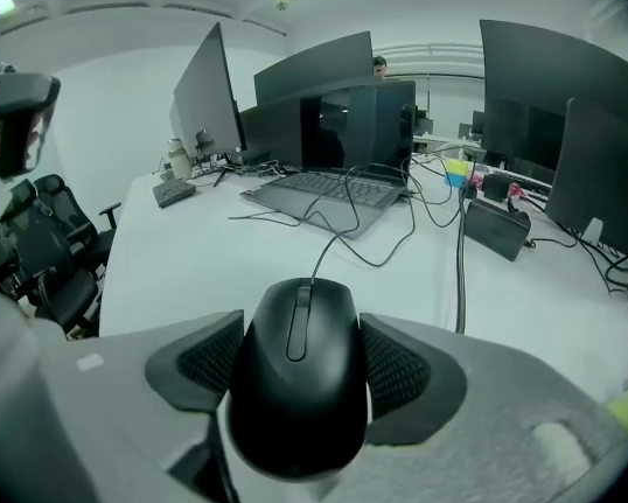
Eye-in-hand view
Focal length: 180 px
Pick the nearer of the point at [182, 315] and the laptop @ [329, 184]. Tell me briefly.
Should be the point at [182, 315].
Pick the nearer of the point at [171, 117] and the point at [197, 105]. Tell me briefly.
Should be the point at [197, 105].
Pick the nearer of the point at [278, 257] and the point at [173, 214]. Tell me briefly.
Should be the point at [278, 257].
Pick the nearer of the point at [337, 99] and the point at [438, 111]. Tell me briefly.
Should be the point at [337, 99].
